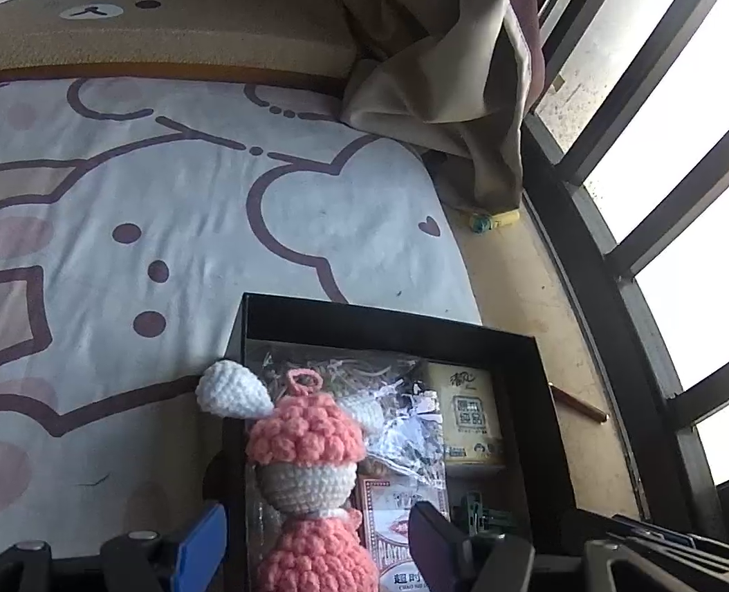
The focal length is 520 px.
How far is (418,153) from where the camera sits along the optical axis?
0.564 meters

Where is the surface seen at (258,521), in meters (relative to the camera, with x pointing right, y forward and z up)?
(-0.050, 0.223, -0.105)

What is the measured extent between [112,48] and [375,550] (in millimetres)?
500

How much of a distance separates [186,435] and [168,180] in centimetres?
22.0

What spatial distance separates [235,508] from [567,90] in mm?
650

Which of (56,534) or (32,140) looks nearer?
(56,534)

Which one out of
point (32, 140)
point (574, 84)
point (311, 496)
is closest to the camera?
point (311, 496)

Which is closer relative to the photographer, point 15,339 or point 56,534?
point 56,534

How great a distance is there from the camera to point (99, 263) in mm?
325

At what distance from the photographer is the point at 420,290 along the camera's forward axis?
16.39 inches

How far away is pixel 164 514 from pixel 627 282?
43.0 centimetres

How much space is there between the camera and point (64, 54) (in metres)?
0.416

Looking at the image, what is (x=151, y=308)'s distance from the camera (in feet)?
1.046

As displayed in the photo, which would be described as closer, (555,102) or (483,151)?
(483,151)

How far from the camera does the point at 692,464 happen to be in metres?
0.343

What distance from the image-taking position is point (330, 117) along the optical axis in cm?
52.3

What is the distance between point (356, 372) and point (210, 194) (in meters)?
0.197

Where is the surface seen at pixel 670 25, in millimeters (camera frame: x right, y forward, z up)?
(280, 364, 261)

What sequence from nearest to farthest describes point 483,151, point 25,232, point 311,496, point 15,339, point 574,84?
point 311,496, point 15,339, point 25,232, point 483,151, point 574,84

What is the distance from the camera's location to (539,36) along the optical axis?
45.9 centimetres

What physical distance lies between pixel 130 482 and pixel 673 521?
0.396 m

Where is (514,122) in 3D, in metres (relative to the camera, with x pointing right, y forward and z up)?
(0.152, 0.492, 0.181)

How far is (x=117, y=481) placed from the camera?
9.71 inches
